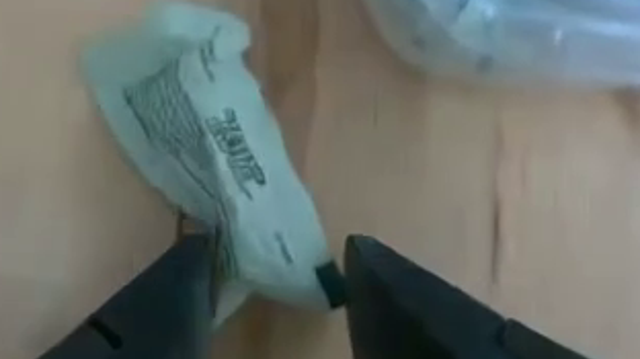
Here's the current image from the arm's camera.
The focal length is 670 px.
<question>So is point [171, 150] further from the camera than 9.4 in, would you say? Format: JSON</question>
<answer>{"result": false}</answer>
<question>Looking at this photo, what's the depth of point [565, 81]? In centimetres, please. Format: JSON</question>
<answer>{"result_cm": 13.2}</answer>
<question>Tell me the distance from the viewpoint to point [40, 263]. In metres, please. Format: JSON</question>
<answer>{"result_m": 0.103}</answer>
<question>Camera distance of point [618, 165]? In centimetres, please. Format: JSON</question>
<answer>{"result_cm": 13.1}</answer>
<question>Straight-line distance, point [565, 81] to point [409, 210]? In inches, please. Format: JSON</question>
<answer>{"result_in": 1.6}</answer>
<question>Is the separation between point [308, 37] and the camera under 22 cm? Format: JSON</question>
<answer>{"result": true}</answer>
